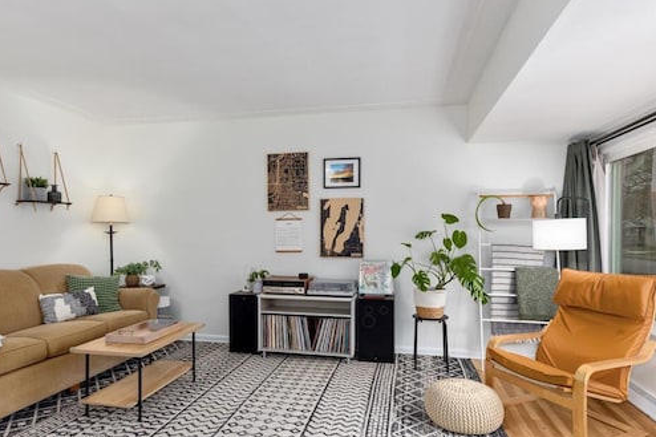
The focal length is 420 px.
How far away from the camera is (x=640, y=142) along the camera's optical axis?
10.7 feet

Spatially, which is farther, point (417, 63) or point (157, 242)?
point (157, 242)

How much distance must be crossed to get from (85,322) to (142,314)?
58 cm

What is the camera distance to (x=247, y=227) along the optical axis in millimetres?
4655

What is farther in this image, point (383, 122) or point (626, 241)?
point (383, 122)

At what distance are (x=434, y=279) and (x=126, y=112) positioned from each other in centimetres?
369

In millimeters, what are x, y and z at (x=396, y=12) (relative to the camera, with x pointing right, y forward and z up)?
(394, 2491, 1191)

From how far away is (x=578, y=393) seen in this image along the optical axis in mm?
2366

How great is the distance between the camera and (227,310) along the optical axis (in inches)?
184

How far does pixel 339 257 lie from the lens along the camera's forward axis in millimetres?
4451

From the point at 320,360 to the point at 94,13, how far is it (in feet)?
10.7

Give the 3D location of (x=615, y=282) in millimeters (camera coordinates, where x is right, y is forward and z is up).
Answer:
(1913, 2871, -427)

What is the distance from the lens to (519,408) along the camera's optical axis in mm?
2942

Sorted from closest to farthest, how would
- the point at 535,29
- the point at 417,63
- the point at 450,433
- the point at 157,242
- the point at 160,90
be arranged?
the point at 535,29
the point at 450,433
the point at 417,63
the point at 160,90
the point at 157,242

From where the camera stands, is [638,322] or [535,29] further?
[638,322]

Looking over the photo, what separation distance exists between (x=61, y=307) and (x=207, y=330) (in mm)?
1549

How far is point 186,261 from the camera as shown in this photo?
4.76m

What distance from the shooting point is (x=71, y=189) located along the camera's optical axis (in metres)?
4.46

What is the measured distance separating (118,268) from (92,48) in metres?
2.47

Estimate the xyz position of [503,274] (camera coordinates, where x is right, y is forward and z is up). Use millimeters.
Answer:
(1628, 3967, -520)

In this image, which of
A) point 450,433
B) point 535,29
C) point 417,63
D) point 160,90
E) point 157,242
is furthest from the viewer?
point 157,242

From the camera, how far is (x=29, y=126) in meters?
3.98

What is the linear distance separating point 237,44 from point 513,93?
1.84 meters
